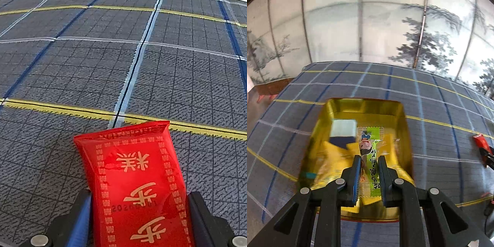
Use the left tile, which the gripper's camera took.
the spot at pixel (48, 162) range from camera (cm): 14.3
depth reading for the checked worktop at (181, 61) (cm): 21.5
direct distance the red snack packet at (143, 206)–the checked worktop at (181, 61) (cm): 15.4
